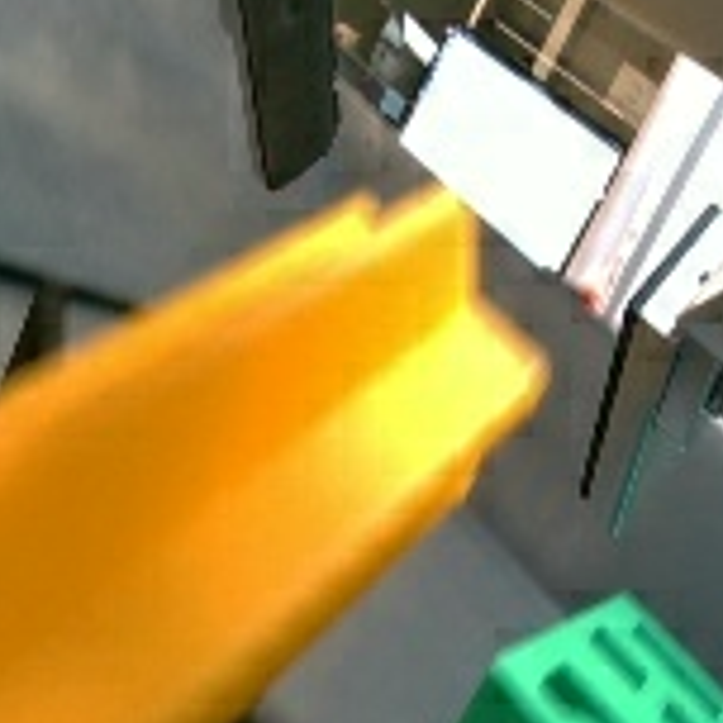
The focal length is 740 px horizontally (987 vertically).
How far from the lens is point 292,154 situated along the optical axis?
0.522ft

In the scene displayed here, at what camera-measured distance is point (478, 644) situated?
38.2 cm

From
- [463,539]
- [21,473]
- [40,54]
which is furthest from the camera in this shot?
[463,539]

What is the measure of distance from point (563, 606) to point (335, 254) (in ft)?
1.425

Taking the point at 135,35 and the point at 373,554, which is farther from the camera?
the point at 135,35

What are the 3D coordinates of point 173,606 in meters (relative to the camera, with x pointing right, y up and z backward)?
(-0.025, -0.025, -0.101)

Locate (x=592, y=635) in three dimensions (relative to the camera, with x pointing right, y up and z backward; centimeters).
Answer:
(10.5, -9.4, -32.7)

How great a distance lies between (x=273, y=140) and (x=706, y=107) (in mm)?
518

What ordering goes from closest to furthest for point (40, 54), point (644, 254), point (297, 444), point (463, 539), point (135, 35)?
point (297, 444) → point (40, 54) → point (135, 35) → point (463, 539) → point (644, 254)

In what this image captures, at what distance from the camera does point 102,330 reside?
379 mm

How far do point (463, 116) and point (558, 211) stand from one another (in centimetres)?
38.5

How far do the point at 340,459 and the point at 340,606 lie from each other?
1.8 centimetres

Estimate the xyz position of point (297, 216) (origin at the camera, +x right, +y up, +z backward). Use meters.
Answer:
(-0.049, 0.083, -0.586)

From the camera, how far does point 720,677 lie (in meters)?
0.463

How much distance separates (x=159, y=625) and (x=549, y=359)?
0.482 m

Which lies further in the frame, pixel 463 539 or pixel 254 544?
pixel 463 539

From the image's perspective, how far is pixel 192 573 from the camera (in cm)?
10.4

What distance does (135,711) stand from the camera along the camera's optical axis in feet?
0.302

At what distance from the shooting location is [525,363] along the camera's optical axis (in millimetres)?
138

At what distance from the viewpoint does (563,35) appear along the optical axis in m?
2.997

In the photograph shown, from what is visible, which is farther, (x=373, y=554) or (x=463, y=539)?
(x=463, y=539)

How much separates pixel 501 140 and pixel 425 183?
1.626 metres

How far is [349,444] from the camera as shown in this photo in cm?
11.8
